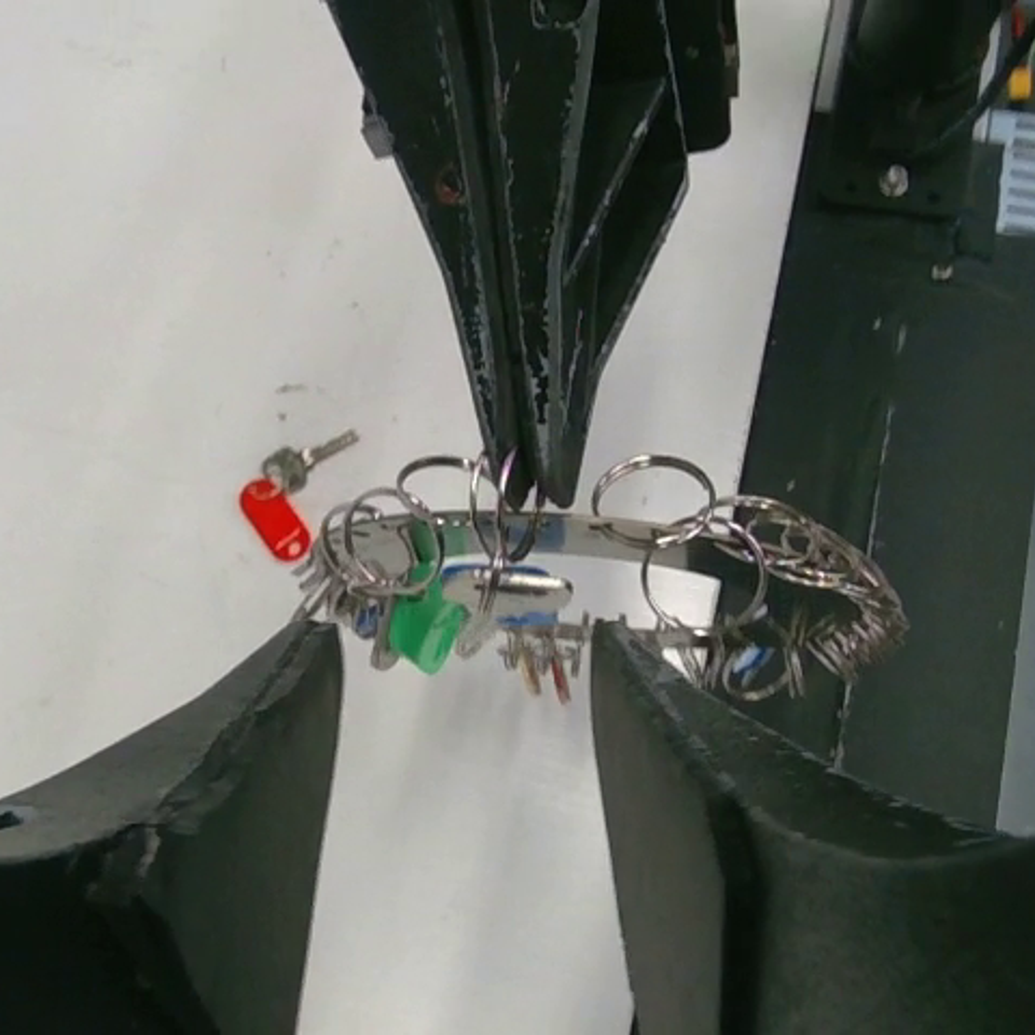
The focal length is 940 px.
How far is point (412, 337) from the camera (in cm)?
49.1
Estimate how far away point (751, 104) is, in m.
0.51
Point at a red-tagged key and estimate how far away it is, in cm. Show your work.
Location: (266, 505)
Opposite edges: (250, 482), (300, 557)
Size in pixels = sqrt((300 - 250)^2 + (557 - 482)^2) = 90 px
Actual size ≈ 4.8 cm
Distance from the camera = focal length * actual size / size in pixels = 940 * 4.8 / 90 = 50.1 cm
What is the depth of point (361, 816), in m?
0.42
